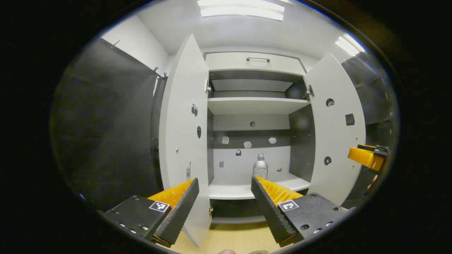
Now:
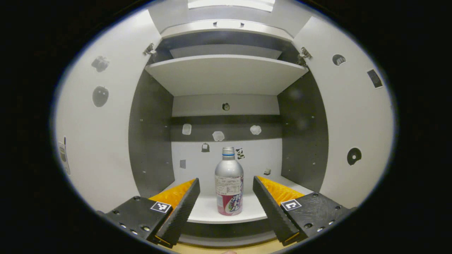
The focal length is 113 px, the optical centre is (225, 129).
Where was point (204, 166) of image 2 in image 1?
[237, 165]
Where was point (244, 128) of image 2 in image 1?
[265, 139]
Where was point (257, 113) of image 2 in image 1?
[274, 128]
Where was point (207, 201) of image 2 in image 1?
[242, 187]
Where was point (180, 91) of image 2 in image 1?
[220, 112]
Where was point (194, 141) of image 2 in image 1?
[230, 148]
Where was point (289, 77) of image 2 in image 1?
[297, 106]
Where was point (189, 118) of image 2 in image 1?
[227, 132]
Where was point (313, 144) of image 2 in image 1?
[308, 151]
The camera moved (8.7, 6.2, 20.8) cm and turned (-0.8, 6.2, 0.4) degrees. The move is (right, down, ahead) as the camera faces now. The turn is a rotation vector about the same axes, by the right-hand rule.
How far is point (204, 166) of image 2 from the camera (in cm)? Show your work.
In image 1: (237, 165)
Lens distortion: too large to triangulate
Estimated depth ≈ 43.1 cm
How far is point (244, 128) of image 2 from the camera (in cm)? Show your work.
In image 1: (265, 139)
Lens distortion: small
Without the rotation = (265, 139) rotated by (0.8, -6.2, -0.4) degrees = (252, 137)
Shift in y = 137 - 128 = 9 px, too small to triangulate
Estimated depth ≈ 45.5 cm
